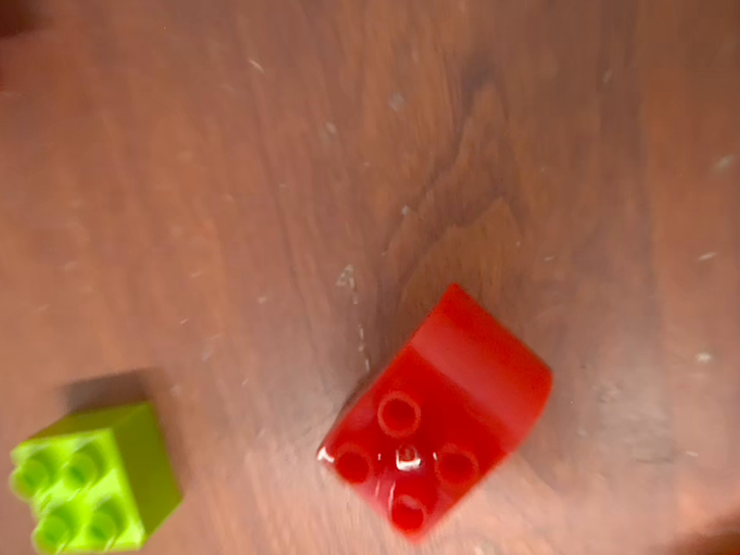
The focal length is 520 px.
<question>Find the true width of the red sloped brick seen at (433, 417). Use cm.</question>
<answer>About 3 cm</answer>
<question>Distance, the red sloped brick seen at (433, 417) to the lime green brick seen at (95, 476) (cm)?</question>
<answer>About 9 cm</answer>
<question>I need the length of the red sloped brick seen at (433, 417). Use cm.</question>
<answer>About 5 cm</answer>
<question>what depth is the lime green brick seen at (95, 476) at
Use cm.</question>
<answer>About 14 cm</answer>
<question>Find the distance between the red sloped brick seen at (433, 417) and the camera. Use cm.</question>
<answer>About 11 cm</answer>
